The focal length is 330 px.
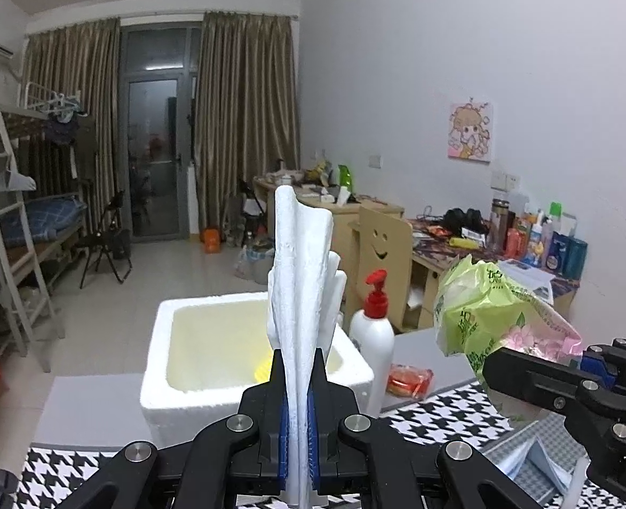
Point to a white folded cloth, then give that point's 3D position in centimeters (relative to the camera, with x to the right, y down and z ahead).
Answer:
(301, 286), at (-0.4, 1.1, 11.4)

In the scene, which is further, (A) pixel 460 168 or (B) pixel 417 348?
(A) pixel 460 168

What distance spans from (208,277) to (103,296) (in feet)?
3.004

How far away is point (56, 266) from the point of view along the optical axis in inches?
90.86

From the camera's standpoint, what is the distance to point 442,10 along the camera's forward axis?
1420 millimetres

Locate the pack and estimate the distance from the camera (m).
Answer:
[491,323], 0.118 m

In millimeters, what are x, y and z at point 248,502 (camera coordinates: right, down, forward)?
(-61, 247, 256)

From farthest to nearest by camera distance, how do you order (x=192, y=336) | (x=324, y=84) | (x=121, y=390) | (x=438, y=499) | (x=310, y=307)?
(x=324, y=84)
(x=121, y=390)
(x=192, y=336)
(x=310, y=307)
(x=438, y=499)

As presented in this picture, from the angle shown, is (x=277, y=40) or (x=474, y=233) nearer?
(x=474, y=233)

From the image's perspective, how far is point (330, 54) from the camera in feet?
9.090

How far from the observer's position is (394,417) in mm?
394

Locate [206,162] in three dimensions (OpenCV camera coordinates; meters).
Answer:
(-1.162, -1.034, 3.412)

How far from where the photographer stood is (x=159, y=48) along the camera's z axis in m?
2.969

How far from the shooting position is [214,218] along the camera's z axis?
3.588 metres

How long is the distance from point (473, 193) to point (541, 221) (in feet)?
1.520

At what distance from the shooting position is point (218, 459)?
6.4cm

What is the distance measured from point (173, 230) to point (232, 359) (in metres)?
3.706

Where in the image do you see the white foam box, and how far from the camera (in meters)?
(165, 361), 0.238 meters

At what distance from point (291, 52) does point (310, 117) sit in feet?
3.132

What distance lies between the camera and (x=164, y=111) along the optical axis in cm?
324.8
